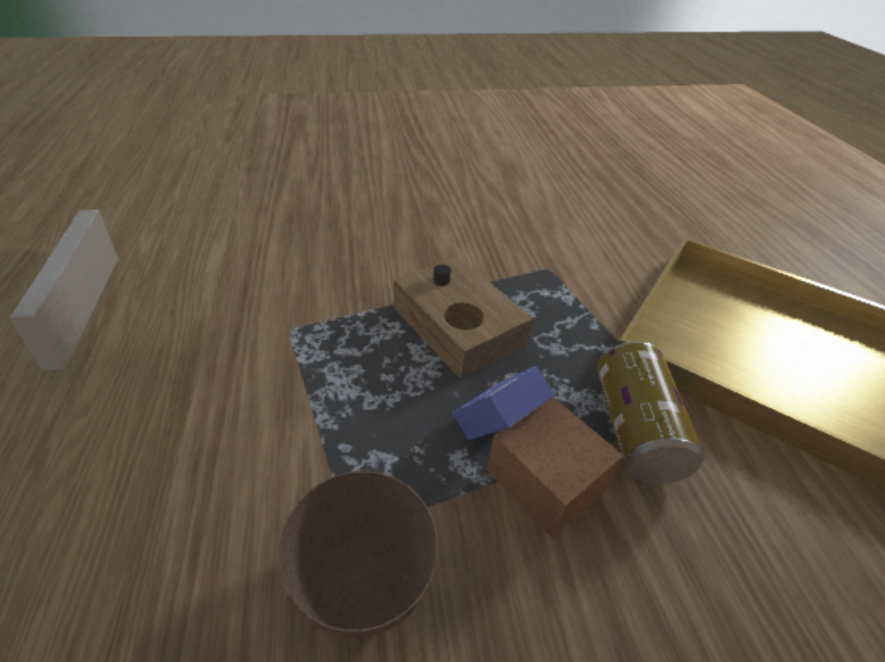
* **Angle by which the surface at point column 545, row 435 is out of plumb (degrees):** 90 degrees
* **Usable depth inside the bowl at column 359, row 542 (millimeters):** 56 mm
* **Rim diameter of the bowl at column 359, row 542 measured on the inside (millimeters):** 111 mm
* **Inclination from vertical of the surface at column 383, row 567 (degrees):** 90 degrees
